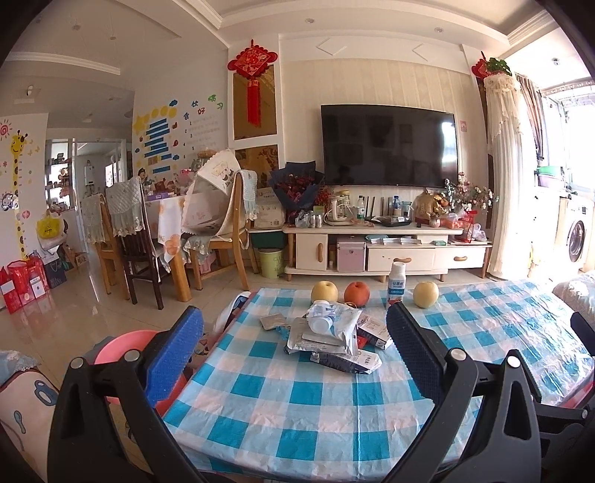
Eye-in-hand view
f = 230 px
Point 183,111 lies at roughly 1.973 m from the camera.
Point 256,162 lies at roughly 1.960 m from the camera.
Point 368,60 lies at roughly 1.507 m from the camera.
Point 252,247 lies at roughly 1.968 m from the camera.
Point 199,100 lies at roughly 1.910 m from the camera.
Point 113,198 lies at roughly 1.165 m from the camera.
